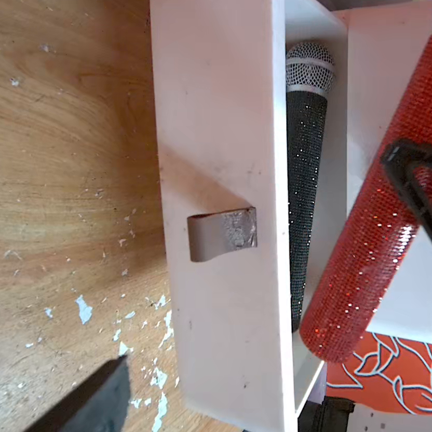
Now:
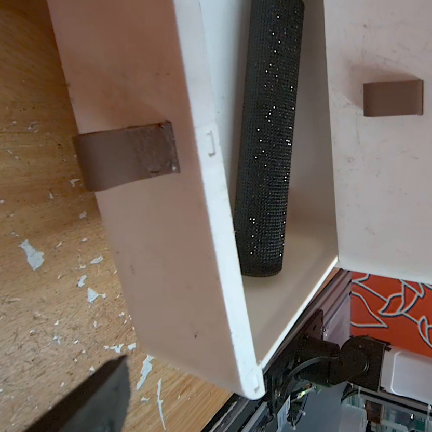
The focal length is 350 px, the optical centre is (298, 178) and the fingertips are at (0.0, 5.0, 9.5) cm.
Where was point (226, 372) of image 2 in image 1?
[271, 419]
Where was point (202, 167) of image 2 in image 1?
[277, 243]
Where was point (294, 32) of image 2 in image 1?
[319, 124]
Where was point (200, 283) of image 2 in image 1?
[259, 338]
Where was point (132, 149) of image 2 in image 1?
[227, 228]
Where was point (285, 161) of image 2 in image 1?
[308, 230]
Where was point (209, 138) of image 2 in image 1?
[283, 221]
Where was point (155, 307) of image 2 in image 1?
[209, 360]
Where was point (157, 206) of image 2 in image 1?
[230, 273]
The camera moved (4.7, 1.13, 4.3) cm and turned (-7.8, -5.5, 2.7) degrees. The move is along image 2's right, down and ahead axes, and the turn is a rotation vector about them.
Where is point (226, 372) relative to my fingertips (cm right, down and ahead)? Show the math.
Match in image 1: (271, 419)
Lens distortion: small
With the camera's turn undone = (271, 419) rotated by (7.8, 5.5, -2.7) degrees = (315, 354)
Parallax in x = 315 - 226 = 89 px
Pixels from centre = 315 - 298 = 17 px
Depth = (focal length * move right - pixels from centre * move ahead) / parallax = (350 * 4.7 - 17 * 4.3) / 89 = (1645 - 73.1) / 89 = 1571.9 / 89 = 17.7 cm
Right of the camera ~ -3.6 cm
Down from the camera ~ 9.3 cm
Offset = (right, down, depth) - fingertips = (-3.6, 9.3, 17.7) - (0.0, 5.0, 9.5) = (-3.6, 4.3, 8.2) cm
If I closed now, would that point be between the fingertips? no
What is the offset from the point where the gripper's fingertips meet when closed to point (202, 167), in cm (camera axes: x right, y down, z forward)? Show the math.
Match in image 1: (277, 243)
Lens distortion: small
With the camera's turn undone = (277, 243) rotated by (7.8, 5.5, -2.7) degrees = (313, 195)
Parallax in x = 313 - 202 = 111 px
Pixels from centre = 313 - 298 = 15 px
Depth = (focal length * move right - pixels from centre * move ahead) / parallax = (350 * 4.7 - 15 * 4.3) / 111 = (1645 - 64.5) / 111 = 1580.5 / 111 = 14.2 cm
Right of the camera = (x - centre x) * depth / focal length = (202 - 298) * 14.2 / 350 = -3.9 cm
Down from the camera = (y - centre y) * depth / focal length = (167 - 178) * 14.2 / 350 = -0.4 cm
Offset = (right, down, depth) - fingertips = (-3.9, -0.4, 14.2) - (0.0, 5.0, 9.5) = (-3.9, -5.4, 4.7) cm
If I closed now, would that point be between the fingertips? no
